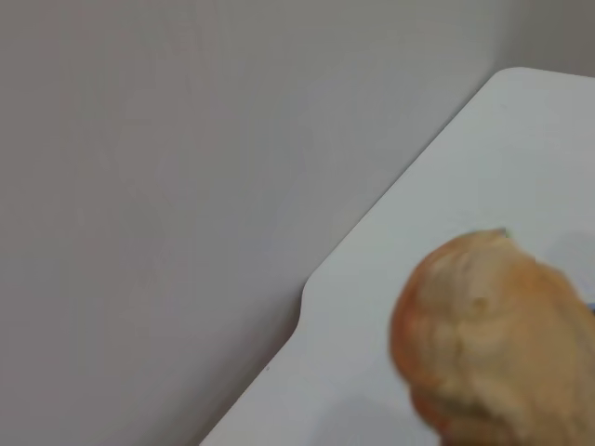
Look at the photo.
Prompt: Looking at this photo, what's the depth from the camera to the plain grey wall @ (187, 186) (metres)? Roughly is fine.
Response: About 0.32 m.

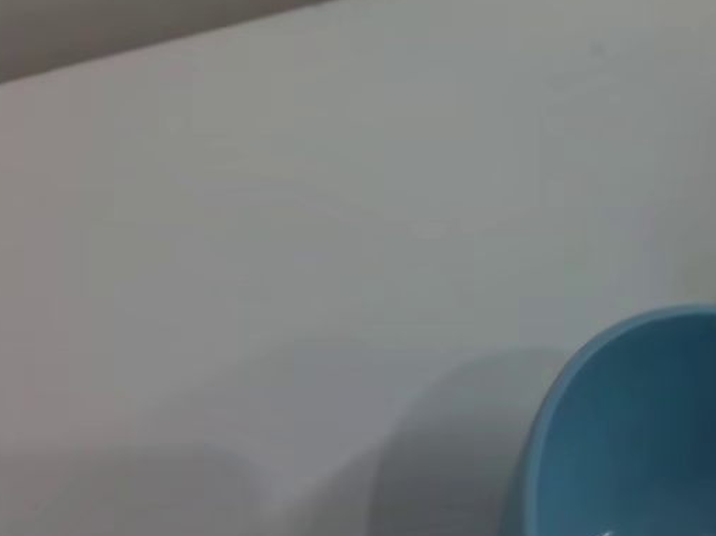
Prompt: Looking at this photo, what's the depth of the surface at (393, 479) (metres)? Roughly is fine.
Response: About 0.25 m.

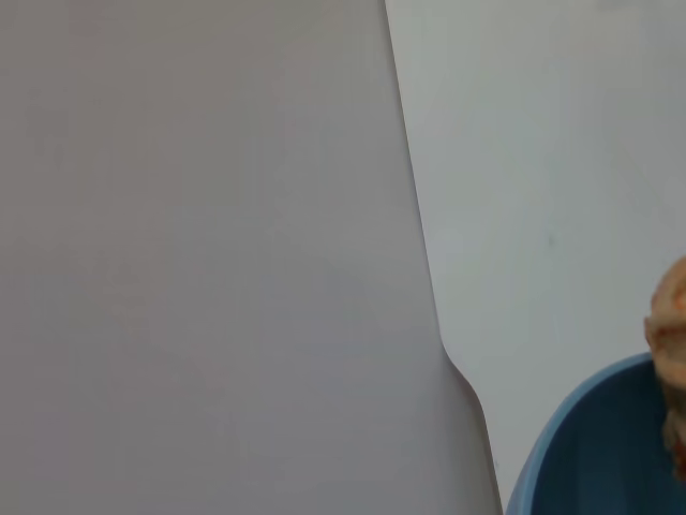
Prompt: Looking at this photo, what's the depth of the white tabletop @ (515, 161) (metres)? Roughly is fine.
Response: About 0.44 m.

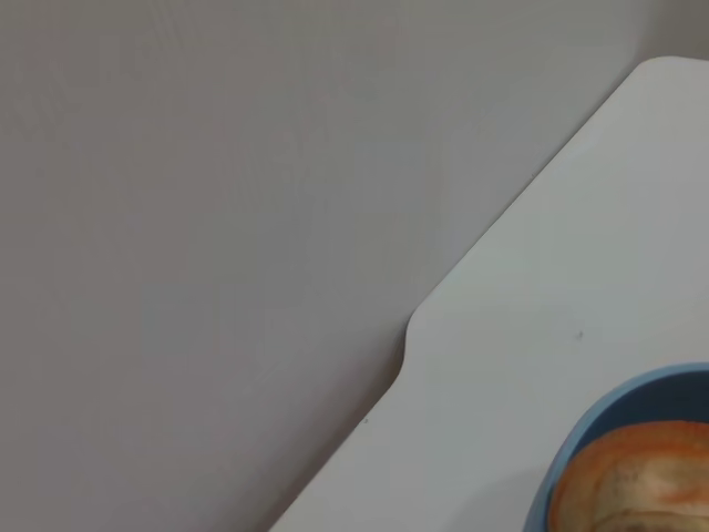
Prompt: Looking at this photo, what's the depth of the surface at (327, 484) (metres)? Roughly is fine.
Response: About 0.38 m.

